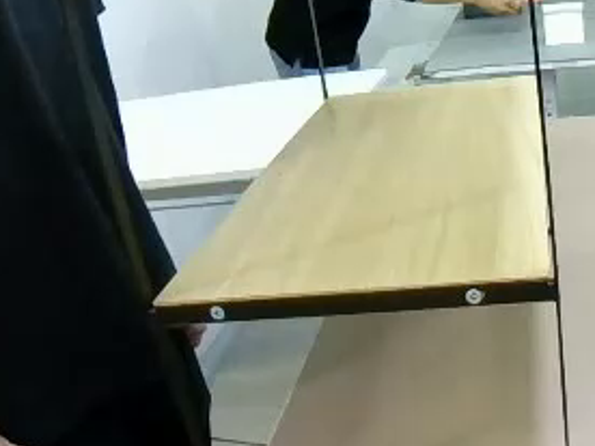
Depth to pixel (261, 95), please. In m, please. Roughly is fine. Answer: Close to 1.56 metres.
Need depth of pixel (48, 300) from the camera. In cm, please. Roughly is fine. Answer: The depth is 59 centimetres.
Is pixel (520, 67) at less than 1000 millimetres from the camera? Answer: No
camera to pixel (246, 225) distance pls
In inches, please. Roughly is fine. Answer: Depth: 18 inches.
